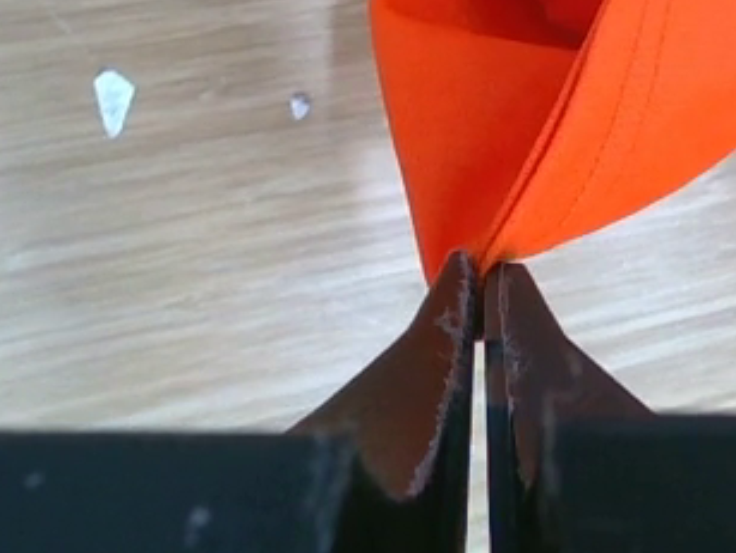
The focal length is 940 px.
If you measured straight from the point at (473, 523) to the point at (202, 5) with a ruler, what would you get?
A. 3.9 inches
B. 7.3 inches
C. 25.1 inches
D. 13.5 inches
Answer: B.
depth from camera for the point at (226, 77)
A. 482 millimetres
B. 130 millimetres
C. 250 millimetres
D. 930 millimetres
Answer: C.
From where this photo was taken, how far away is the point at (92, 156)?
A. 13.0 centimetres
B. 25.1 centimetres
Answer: B.
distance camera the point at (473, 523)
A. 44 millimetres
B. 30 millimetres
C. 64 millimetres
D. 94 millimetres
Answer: D.
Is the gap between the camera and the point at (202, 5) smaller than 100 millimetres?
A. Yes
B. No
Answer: B.
